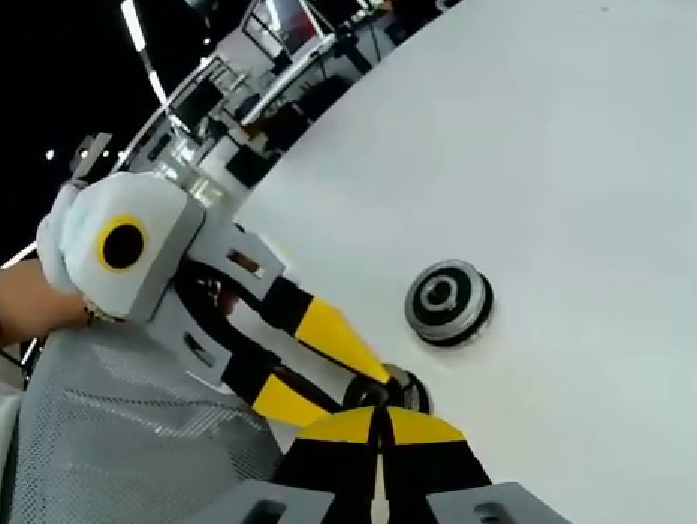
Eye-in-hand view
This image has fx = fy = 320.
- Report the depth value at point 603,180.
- 13.2cm
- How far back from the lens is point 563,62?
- 20.9cm
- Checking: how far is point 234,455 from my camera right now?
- 19.7cm
